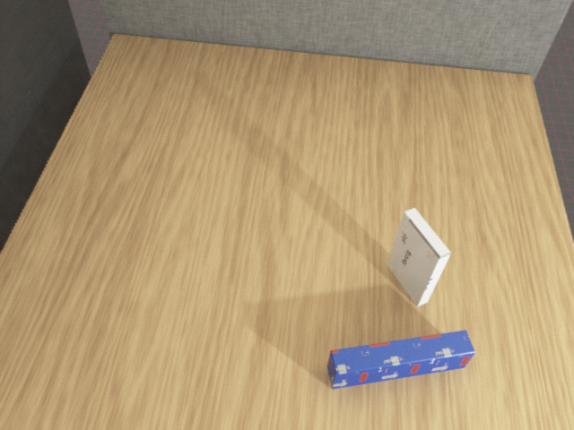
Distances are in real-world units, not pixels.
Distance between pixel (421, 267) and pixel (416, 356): 9.1cm
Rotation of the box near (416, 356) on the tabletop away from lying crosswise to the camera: 10 degrees
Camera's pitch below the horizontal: 52 degrees
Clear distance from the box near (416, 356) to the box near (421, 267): 5.0cm
